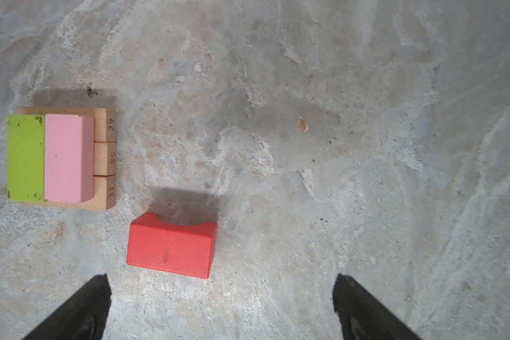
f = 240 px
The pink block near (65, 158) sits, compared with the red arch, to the left in the photo.
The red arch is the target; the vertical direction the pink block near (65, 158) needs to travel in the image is down.
